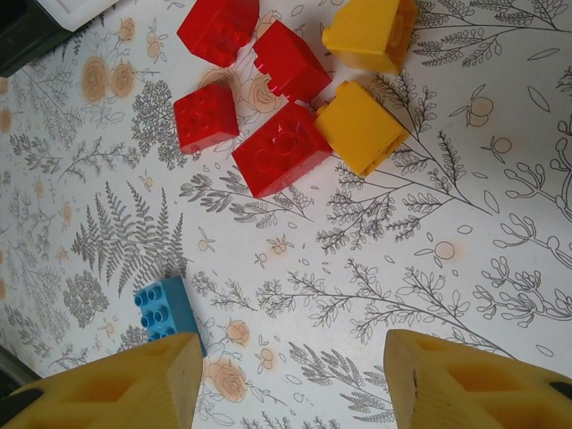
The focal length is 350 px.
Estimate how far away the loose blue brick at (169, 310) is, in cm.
25.6
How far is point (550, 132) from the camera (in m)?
0.15
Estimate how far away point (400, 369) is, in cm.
8.2
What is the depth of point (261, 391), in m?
0.23
